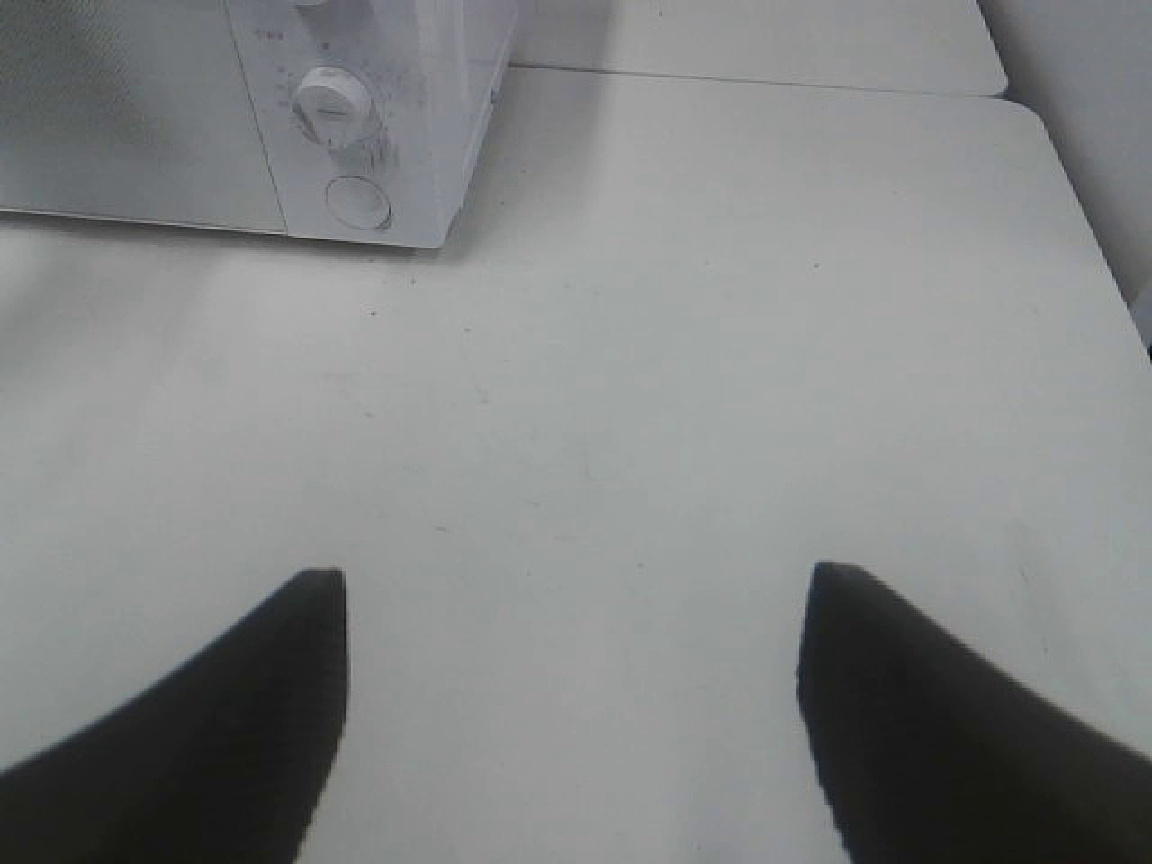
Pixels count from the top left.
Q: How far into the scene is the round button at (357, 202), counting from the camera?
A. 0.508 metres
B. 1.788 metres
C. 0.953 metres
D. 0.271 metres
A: A. 0.508 metres
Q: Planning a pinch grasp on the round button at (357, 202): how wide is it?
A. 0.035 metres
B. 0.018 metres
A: A. 0.035 metres
